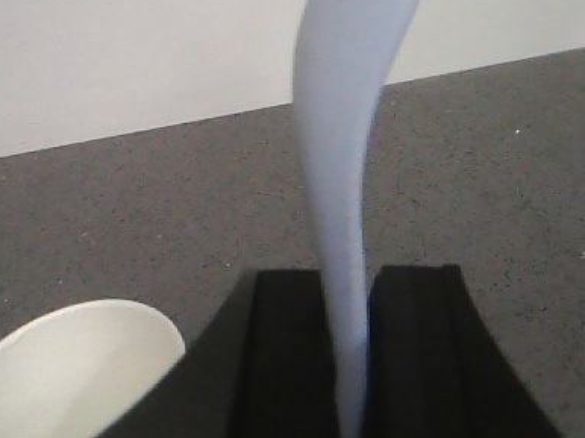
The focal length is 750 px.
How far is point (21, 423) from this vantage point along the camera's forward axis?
1.094ft

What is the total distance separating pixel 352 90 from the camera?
0.095 meters

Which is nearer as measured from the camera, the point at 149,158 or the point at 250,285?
the point at 250,285

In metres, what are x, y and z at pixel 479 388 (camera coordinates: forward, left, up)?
(0.088, -0.022, -0.020)

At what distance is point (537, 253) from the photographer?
1.643ft

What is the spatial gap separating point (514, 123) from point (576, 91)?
0.254ft

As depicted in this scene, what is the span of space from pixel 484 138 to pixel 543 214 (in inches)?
4.18

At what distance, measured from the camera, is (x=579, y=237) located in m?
0.506

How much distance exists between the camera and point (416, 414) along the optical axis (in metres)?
0.084

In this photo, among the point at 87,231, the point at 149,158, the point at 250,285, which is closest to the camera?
the point at 250,285

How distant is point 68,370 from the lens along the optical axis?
13.62 inches

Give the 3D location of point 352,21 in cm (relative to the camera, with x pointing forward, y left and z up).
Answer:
(9.8, -0.8, 2.6)

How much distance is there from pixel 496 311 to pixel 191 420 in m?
0.414

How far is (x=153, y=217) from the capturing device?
59.4cm

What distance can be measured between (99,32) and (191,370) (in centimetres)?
59.7

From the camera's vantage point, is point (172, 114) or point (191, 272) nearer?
point (191, 272)

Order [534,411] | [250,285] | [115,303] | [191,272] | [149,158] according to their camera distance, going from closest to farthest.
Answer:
[534,411] < [250,285] < [115,303] < [191,272] < [149,158]

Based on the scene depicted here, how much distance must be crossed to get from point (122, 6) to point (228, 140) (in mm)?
144

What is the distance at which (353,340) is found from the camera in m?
0.098

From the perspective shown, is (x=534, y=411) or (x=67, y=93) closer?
(x=534, y=411)

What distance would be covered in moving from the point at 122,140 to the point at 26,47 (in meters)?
0.113

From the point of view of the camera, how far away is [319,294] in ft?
0.353

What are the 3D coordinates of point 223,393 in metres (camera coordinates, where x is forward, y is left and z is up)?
(0.083, 0.007, -0.018)
